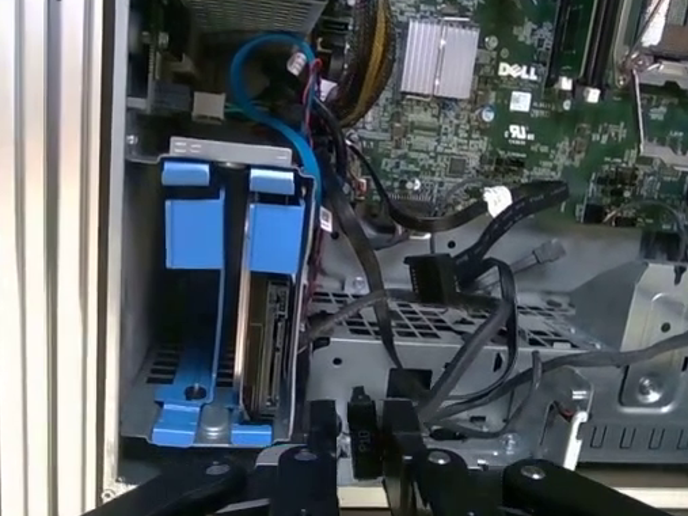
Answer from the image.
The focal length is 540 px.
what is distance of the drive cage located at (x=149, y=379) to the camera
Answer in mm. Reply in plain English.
In this image, the depth of the drive cage located at (x=149, y=379) is roughly 255 mm.
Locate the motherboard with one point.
(x=533, y=99)
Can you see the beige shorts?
No
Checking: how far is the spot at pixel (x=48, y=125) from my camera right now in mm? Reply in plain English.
The z-distance from the camera to the spot at pixel (x=48, y=125) is 324 mm.
